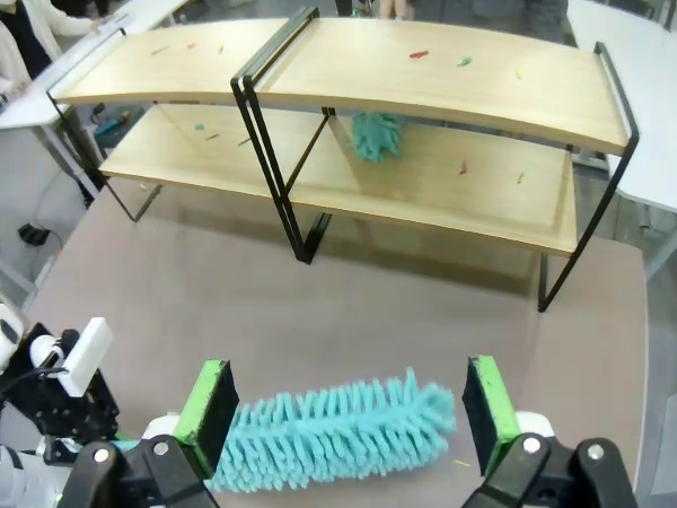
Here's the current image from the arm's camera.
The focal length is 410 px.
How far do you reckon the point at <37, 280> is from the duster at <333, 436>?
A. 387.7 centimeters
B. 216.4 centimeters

B.

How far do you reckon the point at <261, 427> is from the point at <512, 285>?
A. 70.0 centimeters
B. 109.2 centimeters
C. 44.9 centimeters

C.

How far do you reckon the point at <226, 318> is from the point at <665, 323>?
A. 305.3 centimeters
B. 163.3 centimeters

B.

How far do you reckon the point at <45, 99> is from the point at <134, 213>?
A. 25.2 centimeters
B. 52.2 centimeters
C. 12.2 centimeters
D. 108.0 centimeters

D.

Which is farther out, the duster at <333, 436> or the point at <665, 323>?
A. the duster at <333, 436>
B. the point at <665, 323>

B.

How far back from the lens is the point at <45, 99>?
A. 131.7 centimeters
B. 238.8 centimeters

A.

